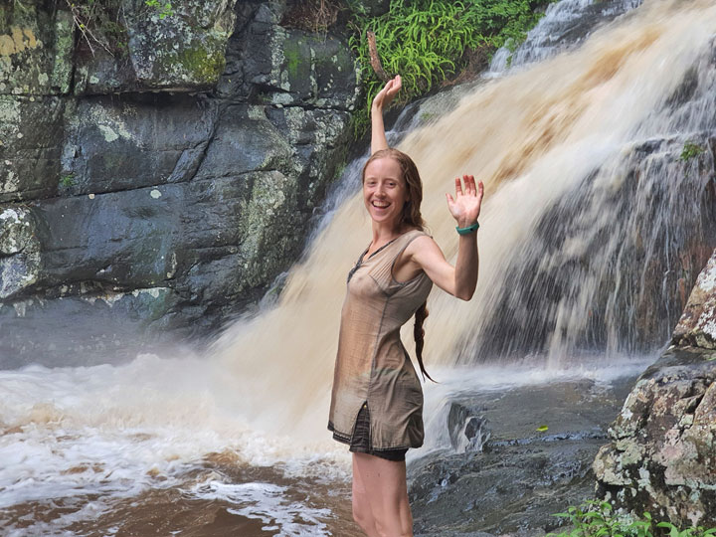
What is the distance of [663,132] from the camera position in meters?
5.89

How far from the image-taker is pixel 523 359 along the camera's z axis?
5582 mm

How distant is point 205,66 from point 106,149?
3.98 ft

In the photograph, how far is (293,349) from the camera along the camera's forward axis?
678 centimetres

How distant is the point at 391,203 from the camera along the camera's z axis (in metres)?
2.57

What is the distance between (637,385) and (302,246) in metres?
5.35

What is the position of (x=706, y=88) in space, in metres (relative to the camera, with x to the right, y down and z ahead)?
(2.68, -1.39, 5.96)

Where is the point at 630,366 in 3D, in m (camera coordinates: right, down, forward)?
(1.85, 0.66, 5.25)

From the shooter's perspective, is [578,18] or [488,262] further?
[578,18]

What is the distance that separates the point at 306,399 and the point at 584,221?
2471mm

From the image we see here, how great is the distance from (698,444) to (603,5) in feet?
21.5

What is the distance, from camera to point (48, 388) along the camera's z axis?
21.2ft

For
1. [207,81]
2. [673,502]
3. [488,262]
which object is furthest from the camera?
[207,81]

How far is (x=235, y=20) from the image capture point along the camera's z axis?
7457 millimetres

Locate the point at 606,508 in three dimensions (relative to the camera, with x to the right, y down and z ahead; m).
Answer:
(0.91, 0.88, 2.83)

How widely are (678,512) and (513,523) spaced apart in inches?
29.4

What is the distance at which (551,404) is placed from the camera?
4523 millimetres

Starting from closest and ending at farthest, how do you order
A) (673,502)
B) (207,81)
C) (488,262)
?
1. (673,502)
2. (488,262)
3. (207,81)

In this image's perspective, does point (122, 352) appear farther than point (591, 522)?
Yes

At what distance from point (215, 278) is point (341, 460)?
3260 mm

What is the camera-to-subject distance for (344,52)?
8.20 m

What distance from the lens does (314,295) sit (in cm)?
733
